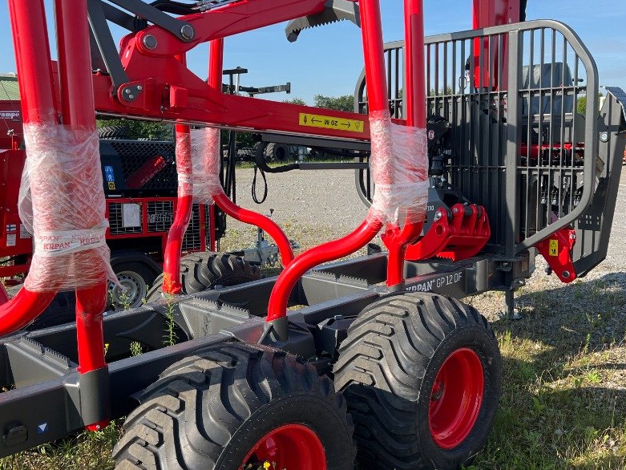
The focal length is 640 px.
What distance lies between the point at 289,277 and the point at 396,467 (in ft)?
3.38

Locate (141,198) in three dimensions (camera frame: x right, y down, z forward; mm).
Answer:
(-1826, -389, 6795)

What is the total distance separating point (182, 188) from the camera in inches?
166

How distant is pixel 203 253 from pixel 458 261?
198cm

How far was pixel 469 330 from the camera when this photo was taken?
328cm

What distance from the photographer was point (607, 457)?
3490 mm

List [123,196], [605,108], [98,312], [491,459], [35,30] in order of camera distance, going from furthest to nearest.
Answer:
[123,196], [605,108], [491,459], [98,312], [35,30]

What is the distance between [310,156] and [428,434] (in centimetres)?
176

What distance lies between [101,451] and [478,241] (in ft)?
10.2

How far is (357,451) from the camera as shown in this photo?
311 centimetres

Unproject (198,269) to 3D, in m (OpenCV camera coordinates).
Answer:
(-0.84, 0.25, 4.69)

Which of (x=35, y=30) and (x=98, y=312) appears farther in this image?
(x=98, y=312)

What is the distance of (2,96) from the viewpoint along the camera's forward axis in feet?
21.8

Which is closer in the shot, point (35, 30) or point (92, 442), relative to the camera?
point (35, 30)

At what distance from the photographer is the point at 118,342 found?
144 inches

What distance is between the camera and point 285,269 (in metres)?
3.33

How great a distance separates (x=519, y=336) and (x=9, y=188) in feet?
15.3

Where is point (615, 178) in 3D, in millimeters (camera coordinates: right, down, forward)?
(2253, -422, 4810)

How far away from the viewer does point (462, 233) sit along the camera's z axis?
491 centimetres

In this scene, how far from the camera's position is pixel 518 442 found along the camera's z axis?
369 centimetres

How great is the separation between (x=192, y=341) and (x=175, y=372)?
53cm

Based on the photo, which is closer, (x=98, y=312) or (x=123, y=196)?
(x=98, y=312)

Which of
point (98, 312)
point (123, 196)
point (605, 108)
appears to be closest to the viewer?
point (98, 312)
